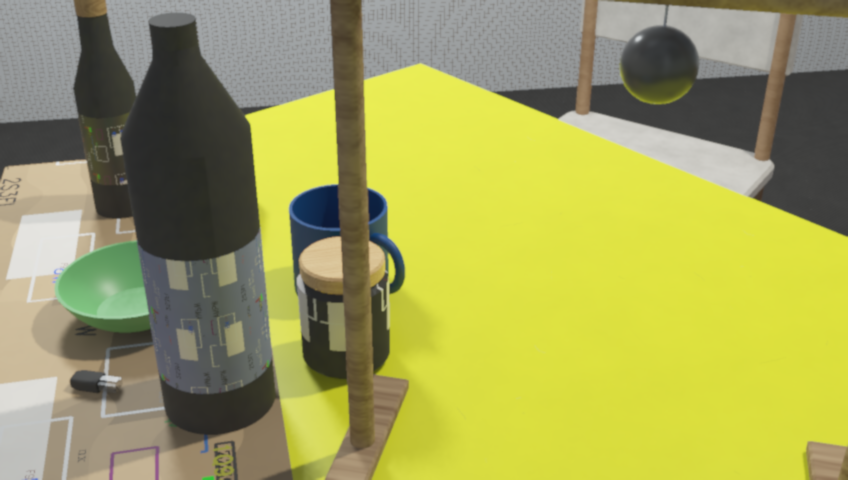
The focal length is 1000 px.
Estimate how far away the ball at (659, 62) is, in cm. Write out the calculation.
Actual size ≈ 4.1 cm
Endpoints: (659, 25), (659, 103)
Apparent size = 103 − 25 = 78 px
Distance from the camera = focal length × actual size / apparent size = 1000 × 4.1 / 78 = 52.6 cm
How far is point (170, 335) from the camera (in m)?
0.723
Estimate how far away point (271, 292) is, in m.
0.937
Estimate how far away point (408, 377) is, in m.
0.826
